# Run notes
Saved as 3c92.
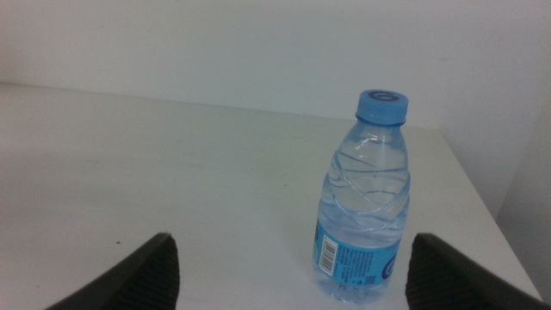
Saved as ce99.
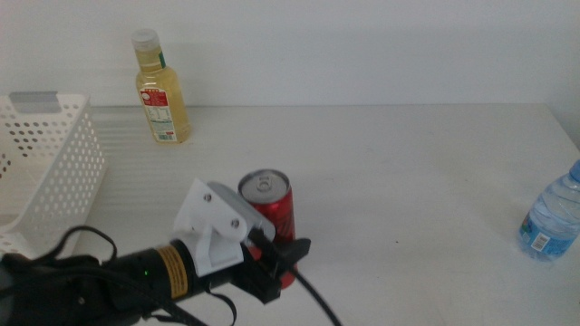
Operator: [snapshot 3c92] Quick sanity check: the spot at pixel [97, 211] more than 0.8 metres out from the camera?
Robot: No.
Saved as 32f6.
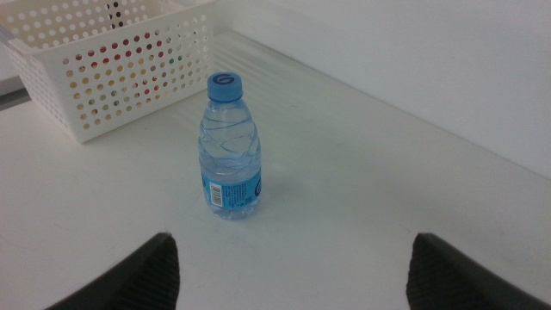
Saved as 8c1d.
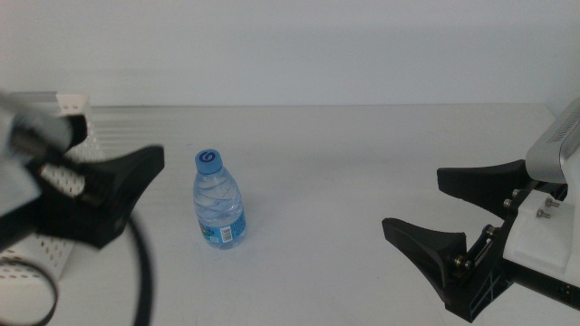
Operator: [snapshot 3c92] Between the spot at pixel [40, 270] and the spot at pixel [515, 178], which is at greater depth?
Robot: The spot at pixel [515, 178] is the more distant one.
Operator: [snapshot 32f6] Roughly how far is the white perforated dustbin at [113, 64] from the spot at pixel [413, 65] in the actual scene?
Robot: It's about 0.418 metres.
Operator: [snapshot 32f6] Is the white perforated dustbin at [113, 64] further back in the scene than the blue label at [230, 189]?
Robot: Yes.
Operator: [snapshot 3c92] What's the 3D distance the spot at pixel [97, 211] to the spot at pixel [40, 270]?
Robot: Looks like 0.084 metres.
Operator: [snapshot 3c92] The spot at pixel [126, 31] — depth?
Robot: I'd estimate 0.608 metres.
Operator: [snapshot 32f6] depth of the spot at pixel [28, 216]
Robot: Somewhere near 0.425 metres.
